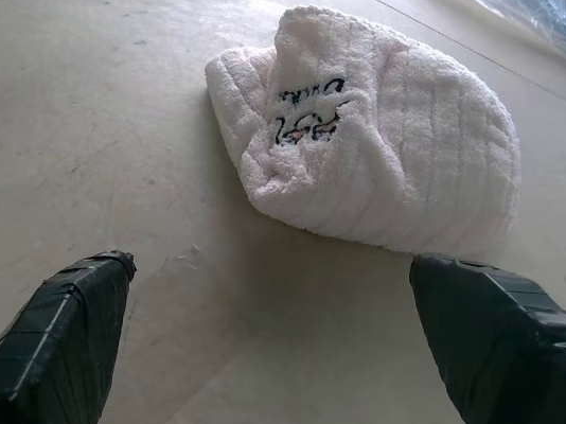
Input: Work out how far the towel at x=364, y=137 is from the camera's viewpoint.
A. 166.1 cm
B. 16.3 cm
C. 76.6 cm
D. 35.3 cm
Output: B
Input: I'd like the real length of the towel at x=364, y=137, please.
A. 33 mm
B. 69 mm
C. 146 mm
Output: C
